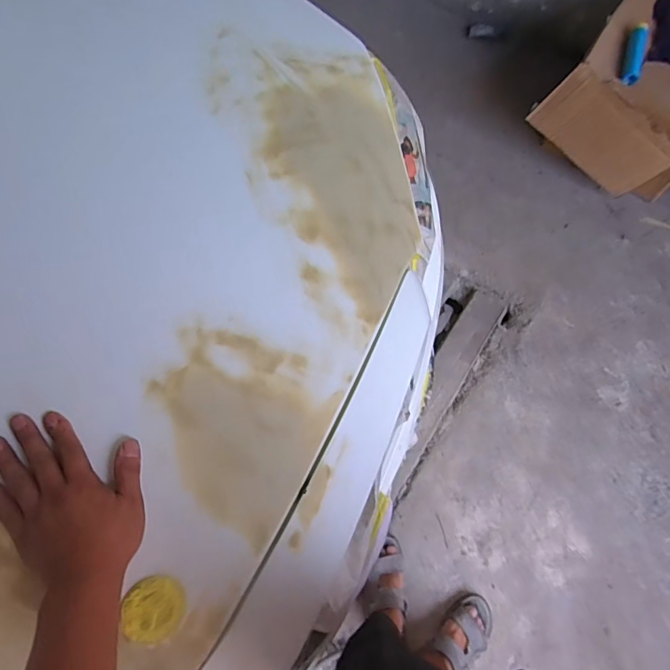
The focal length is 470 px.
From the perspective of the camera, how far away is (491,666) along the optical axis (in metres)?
1.100

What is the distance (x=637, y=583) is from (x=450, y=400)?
0.627 meters

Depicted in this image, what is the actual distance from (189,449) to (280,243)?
24.9cm

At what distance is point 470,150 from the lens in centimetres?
168.8

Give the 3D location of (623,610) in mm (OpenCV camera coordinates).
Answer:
(707, 675, 1157)

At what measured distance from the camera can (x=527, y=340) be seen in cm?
140.2

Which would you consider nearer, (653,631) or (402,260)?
(402,260)

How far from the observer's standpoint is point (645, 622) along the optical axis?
3.766 feet

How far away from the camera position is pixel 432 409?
134.2cm

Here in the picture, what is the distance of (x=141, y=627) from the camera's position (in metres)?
0.425

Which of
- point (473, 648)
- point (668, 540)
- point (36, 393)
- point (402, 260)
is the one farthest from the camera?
point (668, 540)

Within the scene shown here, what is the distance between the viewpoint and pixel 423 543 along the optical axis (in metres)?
1.213

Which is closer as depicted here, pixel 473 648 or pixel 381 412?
pixel 381 412

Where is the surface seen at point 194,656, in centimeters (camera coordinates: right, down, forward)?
(-13.1, 30.0, 44.0)

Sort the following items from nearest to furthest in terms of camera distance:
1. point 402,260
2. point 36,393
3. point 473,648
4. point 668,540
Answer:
1. point 36,393
2. point 402,260
3. point 473,648
4. point 668,540

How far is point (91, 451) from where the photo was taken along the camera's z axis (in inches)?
17.61

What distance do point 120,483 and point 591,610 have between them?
1.231 meters

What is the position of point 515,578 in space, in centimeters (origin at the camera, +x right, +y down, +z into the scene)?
(45.2, 61.2, 118.4)

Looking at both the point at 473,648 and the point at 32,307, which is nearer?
the point at 32,307

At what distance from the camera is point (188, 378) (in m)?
0.482

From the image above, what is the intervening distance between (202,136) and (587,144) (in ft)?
4.408

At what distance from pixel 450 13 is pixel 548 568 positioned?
1.959 m

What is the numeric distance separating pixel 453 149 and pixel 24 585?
1704 mm
